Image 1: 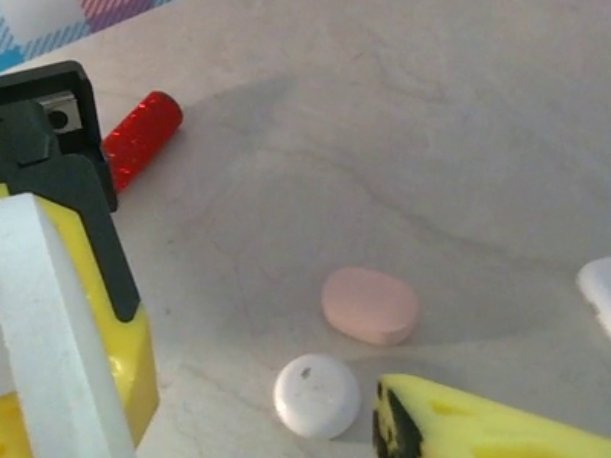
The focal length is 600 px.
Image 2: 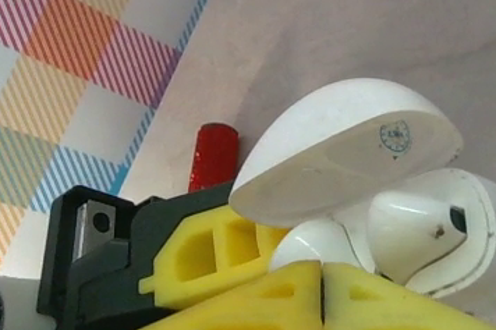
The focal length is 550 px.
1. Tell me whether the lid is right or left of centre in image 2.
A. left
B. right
B
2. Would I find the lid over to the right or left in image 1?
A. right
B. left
B
